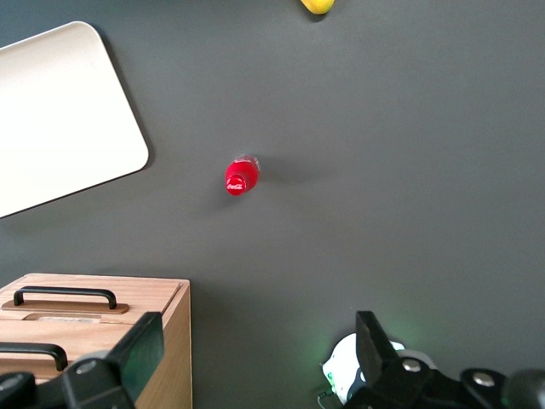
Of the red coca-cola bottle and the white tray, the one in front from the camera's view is the red coca-cola bottle.
